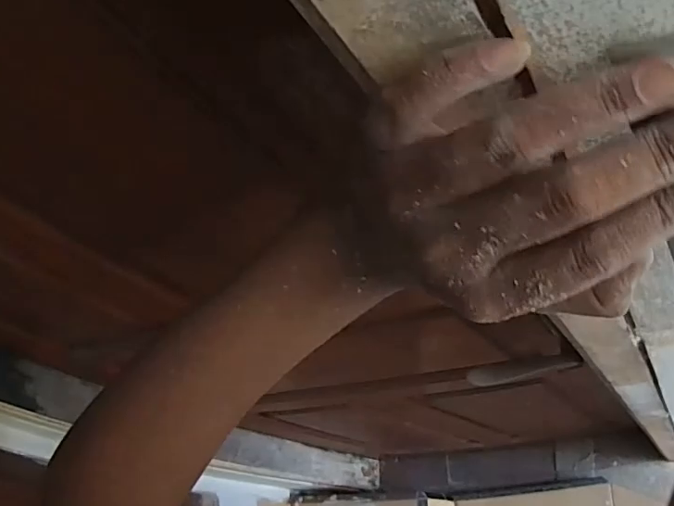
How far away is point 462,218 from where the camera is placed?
145 mm

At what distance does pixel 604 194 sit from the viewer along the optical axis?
0.123m

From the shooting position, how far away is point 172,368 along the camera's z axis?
238 mm

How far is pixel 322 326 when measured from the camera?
0.759 feet

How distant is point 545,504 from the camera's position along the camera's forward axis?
120.6 cm

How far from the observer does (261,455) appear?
119.1 centimetres

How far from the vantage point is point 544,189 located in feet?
0.419
